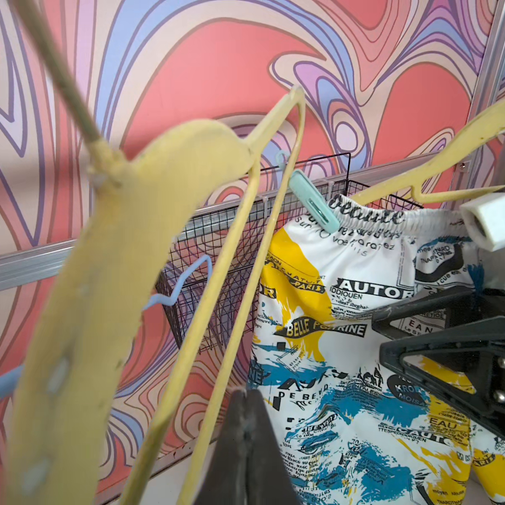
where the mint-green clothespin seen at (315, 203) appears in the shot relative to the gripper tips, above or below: above
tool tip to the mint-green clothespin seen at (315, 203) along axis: 6.7 in
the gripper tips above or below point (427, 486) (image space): above
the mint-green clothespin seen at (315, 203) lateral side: right
